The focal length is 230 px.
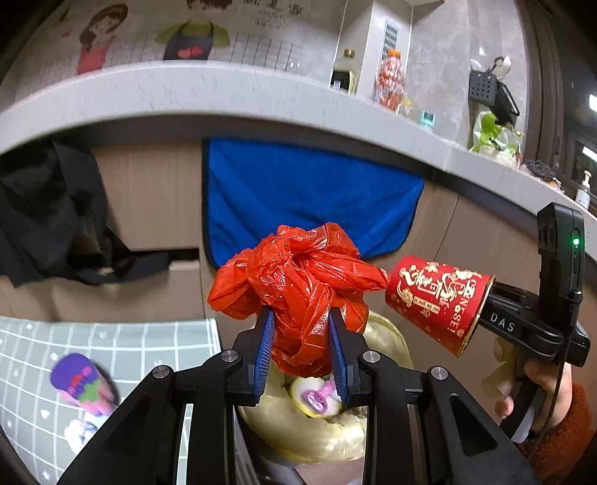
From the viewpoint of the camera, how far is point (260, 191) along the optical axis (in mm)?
254

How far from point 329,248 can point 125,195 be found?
0.757 feet

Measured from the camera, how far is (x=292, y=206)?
0.281m

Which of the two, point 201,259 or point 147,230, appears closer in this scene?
point 147,230

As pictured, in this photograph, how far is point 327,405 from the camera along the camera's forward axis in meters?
0.246

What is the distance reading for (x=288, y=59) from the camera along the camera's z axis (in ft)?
2.010

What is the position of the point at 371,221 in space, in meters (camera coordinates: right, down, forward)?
(0.115, -0.048, 0.351)

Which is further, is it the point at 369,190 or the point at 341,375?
the point at 369,190

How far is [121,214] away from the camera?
205 mm

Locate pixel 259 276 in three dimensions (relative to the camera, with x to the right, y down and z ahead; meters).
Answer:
(-0.019, 0.011, 0.106)

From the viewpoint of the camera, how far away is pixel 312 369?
126 millimetres

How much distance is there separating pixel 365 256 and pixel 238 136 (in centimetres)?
27.8

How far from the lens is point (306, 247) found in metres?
0.119

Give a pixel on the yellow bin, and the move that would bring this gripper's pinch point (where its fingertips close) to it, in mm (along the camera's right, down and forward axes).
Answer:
(321, 433), offset (26, 171, 69)

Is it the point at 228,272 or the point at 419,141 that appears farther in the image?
the point at 419,141

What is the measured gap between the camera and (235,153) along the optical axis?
223mm

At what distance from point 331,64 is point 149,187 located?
0.860m

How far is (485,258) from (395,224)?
0.183m
